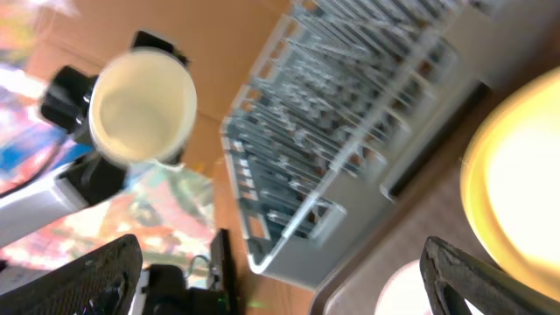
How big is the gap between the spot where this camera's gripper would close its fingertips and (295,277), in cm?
27.7

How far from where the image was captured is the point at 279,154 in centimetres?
58.0

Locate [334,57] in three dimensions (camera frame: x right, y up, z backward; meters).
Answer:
(0.111, 0.192, -0.550)

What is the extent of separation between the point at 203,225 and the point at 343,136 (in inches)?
33.64

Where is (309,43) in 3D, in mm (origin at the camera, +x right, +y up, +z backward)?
(77, 273, -685)

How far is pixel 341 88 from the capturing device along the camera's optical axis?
49.1cm

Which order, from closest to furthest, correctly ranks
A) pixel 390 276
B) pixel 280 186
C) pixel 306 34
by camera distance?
pixel 390 276 → pixel 280 186 → pixel 306 34

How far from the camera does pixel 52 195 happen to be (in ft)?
1.148

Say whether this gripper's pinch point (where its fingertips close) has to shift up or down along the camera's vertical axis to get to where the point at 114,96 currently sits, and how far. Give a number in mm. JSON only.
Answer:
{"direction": "up", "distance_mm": 86}

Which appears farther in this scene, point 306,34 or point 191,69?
point 191,69

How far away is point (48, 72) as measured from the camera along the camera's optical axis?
0.792m

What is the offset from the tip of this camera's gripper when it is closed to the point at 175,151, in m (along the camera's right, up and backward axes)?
(-0.093, 0.039, -0.166)

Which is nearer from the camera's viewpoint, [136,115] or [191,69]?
[136,115]

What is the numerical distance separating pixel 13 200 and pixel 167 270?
25.2 cm

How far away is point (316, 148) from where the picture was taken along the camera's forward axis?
1.584 ft

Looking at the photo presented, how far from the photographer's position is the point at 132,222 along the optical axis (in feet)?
3.409

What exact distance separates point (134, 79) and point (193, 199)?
2.819 ft

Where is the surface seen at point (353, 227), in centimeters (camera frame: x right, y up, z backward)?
(8.8, -8.3, -32.7)

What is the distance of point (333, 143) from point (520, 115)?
9.35 inches

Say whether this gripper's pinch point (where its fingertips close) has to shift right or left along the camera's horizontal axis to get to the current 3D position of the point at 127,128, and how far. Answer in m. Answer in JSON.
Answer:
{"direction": "left", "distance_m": 0.130}

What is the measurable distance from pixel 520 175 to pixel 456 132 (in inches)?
2.86

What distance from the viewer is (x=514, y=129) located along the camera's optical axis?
24.4 cm

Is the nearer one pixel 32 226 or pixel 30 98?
pixel 32 226

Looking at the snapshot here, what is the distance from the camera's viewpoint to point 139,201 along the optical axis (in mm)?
1005

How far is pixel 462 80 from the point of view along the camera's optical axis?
27.3 centimetres

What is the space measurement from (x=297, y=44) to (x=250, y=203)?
41.3 centimetres

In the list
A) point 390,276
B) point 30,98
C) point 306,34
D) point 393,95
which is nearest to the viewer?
point 393,95
